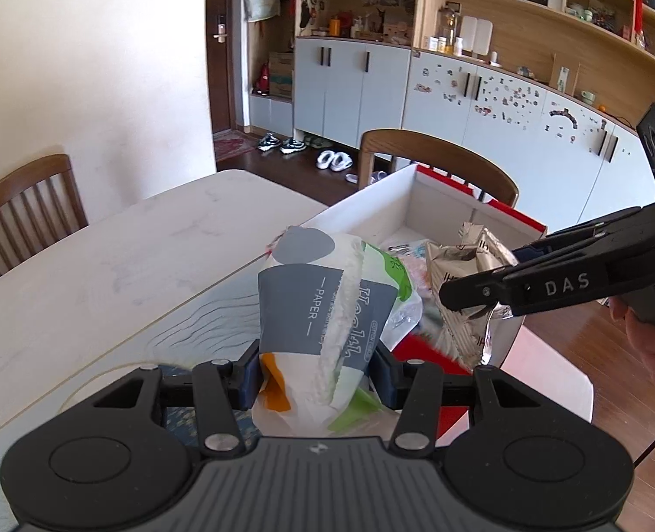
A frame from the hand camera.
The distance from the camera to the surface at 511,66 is 143.2 centimetres.
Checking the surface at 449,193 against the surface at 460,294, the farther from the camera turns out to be the surface at 449,193.
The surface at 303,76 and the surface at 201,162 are 141.1 centimetres apart.
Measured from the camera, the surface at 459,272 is 18.0 centimetres away.
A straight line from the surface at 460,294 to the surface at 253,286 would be 26.8 centimetres long.
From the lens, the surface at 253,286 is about 37.6 centimetres away.
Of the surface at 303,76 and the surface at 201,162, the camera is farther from the surface at 303,76.
